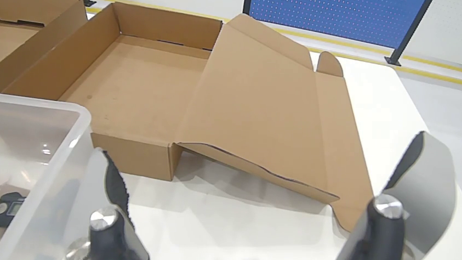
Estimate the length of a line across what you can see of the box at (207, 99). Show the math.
Real size ~ 47.8 cm
Edges: (42, 57), (358, 138)
Size in pixels = sqrt((358 - 42)**2 + (138 - 57)**2) = 326 px
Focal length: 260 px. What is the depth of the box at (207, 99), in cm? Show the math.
Distance from the camera = focal length * real size / size in pixels = 260 * 47.8 / 326 = 38.1 cm
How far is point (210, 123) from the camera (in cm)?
30.4
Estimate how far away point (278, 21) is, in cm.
241.1
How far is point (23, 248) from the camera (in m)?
0.178
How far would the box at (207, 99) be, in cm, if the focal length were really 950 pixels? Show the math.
Distance from the camera = focal length * real size / size in pixels = 950 * 47.8 / 326 = 139.3 cm
